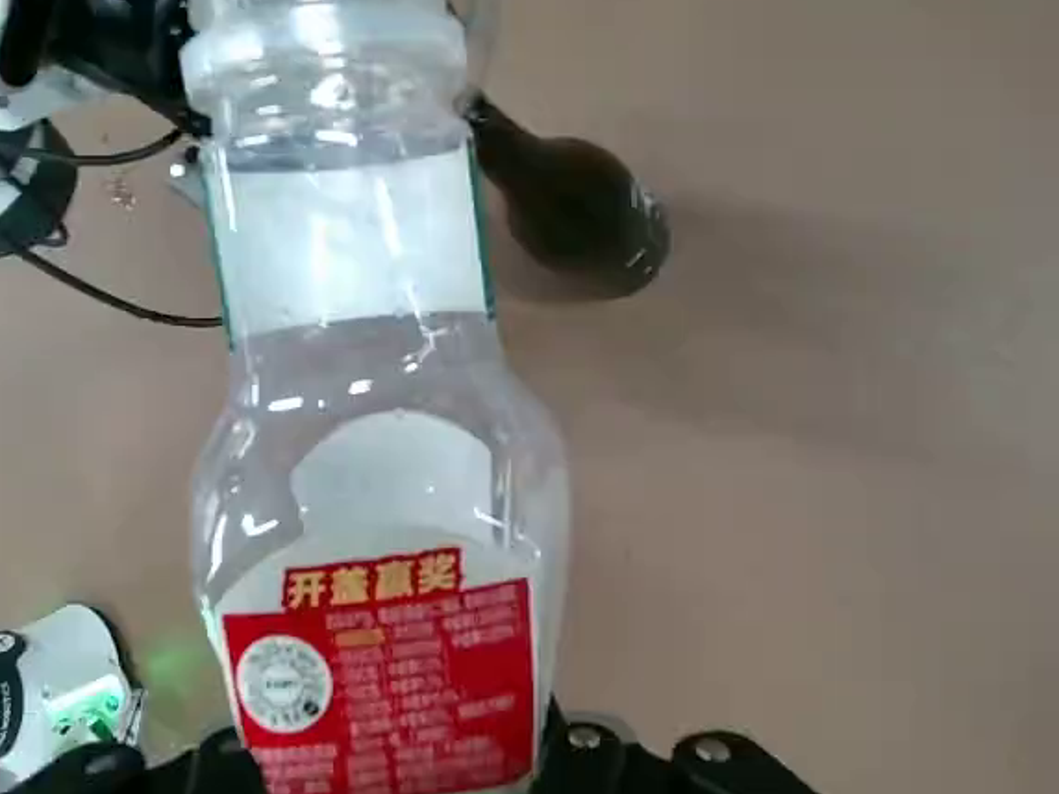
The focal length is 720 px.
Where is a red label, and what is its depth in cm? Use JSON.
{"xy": [374, 700], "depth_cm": 9.2}
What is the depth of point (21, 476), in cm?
91.3
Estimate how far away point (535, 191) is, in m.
0.417
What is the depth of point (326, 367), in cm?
9.8
